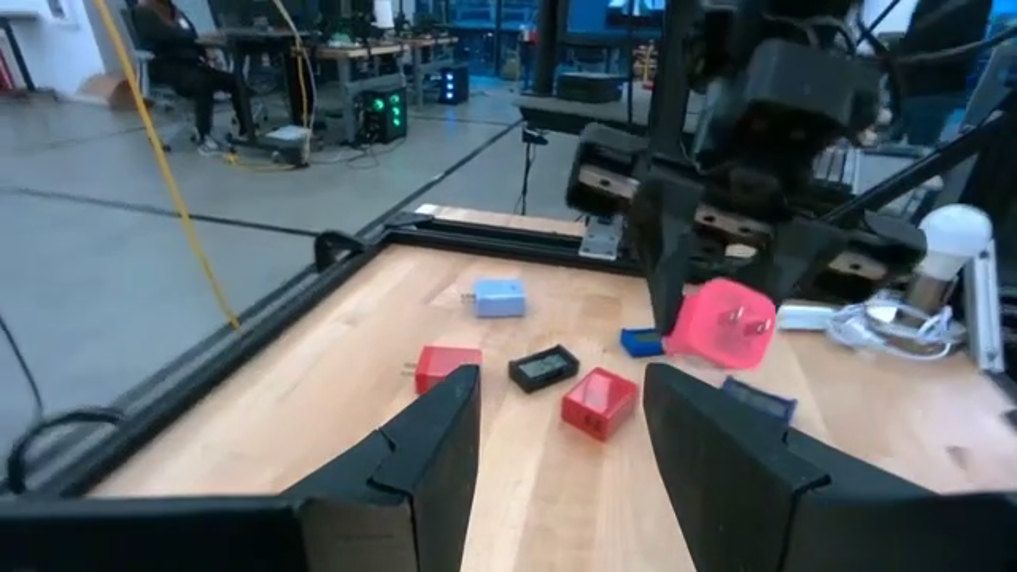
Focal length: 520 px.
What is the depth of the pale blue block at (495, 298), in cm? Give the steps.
Physical span ≈ 5.6 cm
Opposite edges: (474, 298), (523, 298)
Span in the image = 523 − 474 = 49 px
Depth = focal length × physical span ÷ span in the image = 520 × 5.6 ÷ 49 = 59.4 cm
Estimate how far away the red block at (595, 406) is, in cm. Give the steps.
Physical span ≈ 5.7 cm
Opposite edges: (577, 427), (621, 379)
Span in the image = √((621 − 577)² + (427 − 379)²) = 65 px
Depth = focal length × physical span ÷ span in the image = 520 × 5.7 ÷ 65 = 45.6 cm
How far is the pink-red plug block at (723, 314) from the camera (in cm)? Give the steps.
Physical span ≈ 3.6 cm
Opposite edges: (711, 361), (732, 281)
Span in the image = √((732 − 711)² + (361 − 281)²) = 83 px
Depth = focal length × physical span ÷ span in the image = 520 × 3.6 ÷ 83 = 22.6 cm
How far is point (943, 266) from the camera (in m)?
0.547
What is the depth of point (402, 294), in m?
0.637
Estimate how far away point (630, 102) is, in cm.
110.2
